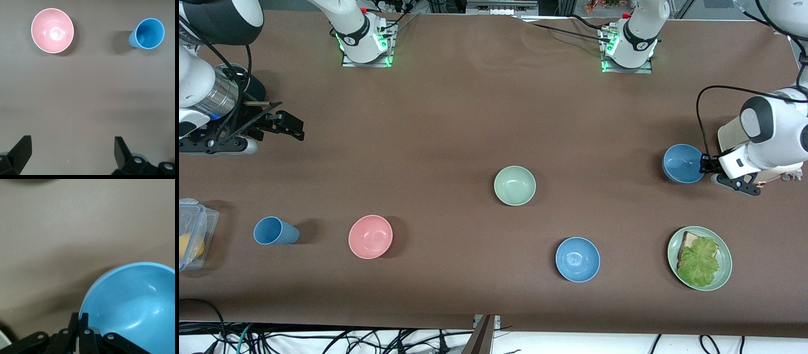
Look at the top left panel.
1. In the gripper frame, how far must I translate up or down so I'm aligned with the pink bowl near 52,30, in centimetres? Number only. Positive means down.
-22
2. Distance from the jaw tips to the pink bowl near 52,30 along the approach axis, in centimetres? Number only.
35
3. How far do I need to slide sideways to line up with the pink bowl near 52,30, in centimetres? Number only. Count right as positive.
-9
